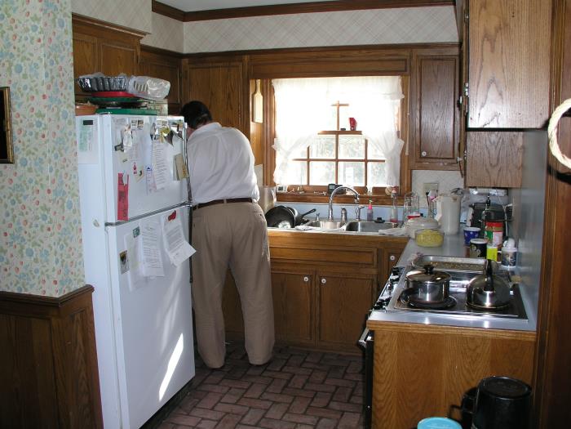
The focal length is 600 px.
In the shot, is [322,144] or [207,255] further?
[322,144]

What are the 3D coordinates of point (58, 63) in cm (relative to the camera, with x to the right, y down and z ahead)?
(-90, -60, 237)

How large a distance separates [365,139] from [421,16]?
945 millimetres

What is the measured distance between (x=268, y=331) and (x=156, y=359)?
906 mm

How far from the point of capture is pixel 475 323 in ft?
6.94

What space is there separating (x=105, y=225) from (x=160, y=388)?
92 centimetres

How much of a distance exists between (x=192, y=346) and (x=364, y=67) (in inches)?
84.5

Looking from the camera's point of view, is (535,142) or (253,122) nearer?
(535,142)

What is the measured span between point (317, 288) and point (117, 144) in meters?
1.78

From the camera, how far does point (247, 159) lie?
11.6 ft

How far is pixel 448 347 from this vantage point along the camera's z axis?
2.09 m

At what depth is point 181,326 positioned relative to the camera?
3145 mm

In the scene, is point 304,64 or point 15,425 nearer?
point 15,425

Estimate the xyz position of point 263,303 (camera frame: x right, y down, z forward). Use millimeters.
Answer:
(-134, 529, 3578)

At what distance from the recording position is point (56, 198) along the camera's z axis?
94.5 inches

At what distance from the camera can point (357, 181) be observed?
4.50 meters

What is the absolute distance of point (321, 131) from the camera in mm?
4516

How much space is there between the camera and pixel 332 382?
3.46m

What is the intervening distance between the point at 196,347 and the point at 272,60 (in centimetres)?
204

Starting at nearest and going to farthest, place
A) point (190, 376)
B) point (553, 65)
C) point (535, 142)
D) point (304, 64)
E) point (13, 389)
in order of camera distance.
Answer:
point (553, 65) → point (535, 142) → point (13, 389) → point (190, 376) → point (304, 64)

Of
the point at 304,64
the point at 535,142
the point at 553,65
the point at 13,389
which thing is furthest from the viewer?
the point at 304,64

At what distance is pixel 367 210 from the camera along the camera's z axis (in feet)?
14.3

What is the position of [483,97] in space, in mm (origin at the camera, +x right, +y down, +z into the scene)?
(582, -343, 1767)
